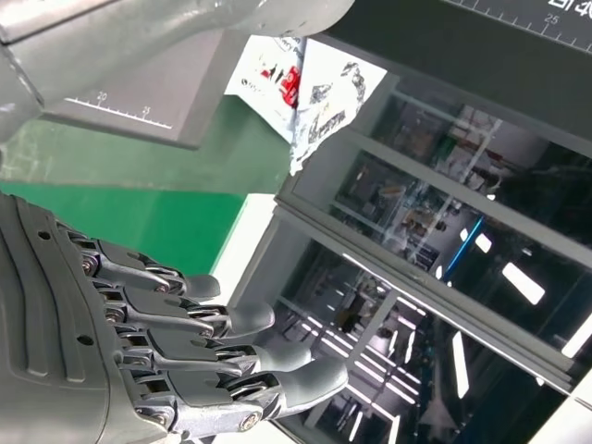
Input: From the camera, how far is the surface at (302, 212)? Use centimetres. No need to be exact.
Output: Around 251cm.
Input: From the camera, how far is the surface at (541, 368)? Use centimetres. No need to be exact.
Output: Around 217cm.
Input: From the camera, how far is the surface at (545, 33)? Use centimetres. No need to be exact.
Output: Around 27cm.
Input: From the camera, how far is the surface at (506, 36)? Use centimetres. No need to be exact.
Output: Around 28cm.
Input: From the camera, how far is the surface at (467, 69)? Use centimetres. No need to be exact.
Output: Around 28cm.
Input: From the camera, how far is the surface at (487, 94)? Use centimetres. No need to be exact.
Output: Around 28cm.
